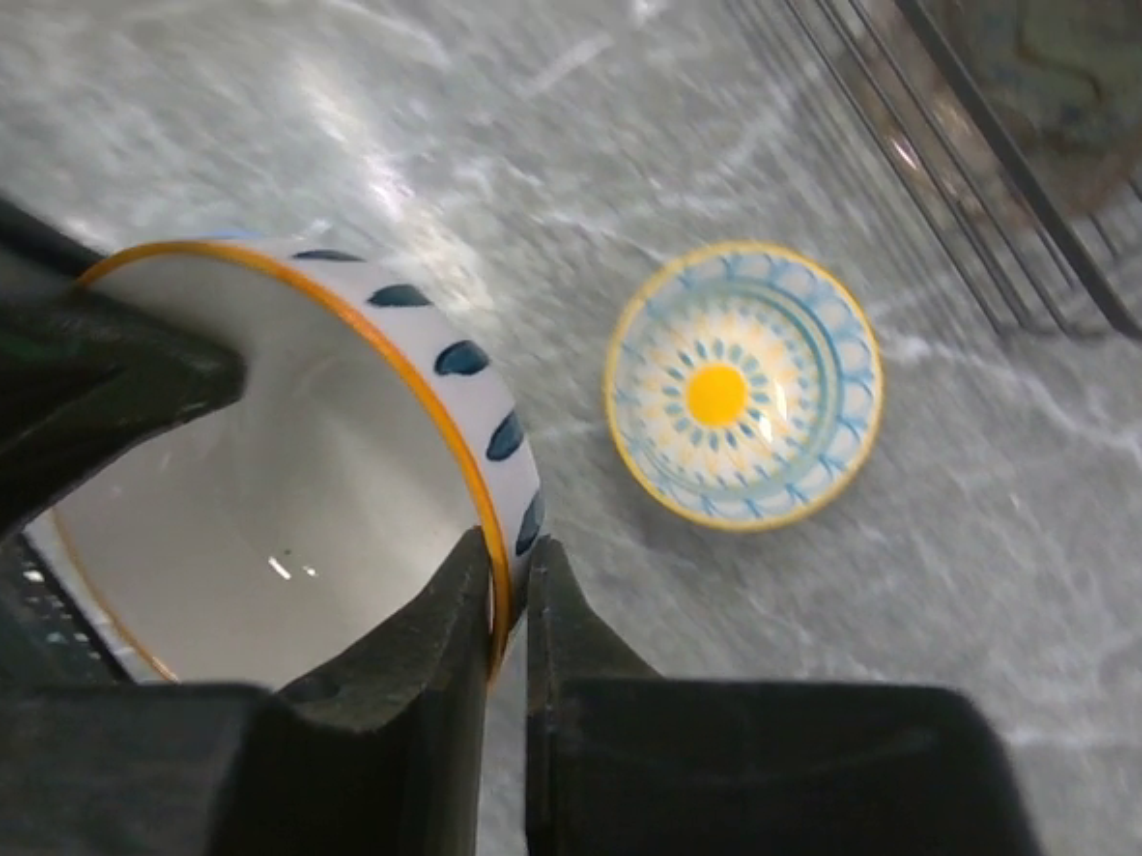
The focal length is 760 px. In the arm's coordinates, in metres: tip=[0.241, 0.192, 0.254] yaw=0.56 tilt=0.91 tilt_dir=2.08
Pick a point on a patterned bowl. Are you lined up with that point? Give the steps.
Patterned bowl: pixel (744, 377)
Going straight down, the gripper lands at: (499, 511)
Gap right in the picture ≈ 0.120 m
Gap up in the picture ≈ 0.067 m
Picture right, in the arm's axes = (cos(yaw), sin(yaw)) = (cos(0.56), sin(0.56)) = (0.847, 0.531)
Picture up, in the arm's axes = (-sin(yaw), cos(yaw)) = (-0.531, 0.847)
Move = gap right * picture right + gap up * picture up = 0.120 * (0.847, 0.531) + 0.067 * (-0.531, 0.847) = (0.066, 0.120) m
New position = tip + move = (0.241, 0.192) + (0.066, 0.120) = (0.307, 0.312) m
Length of the move = sqrt(0.066^2 + 0.120^2) = 0.137 m
Lined up (within 0.02 m)? 0.137 >= 0.02, so no
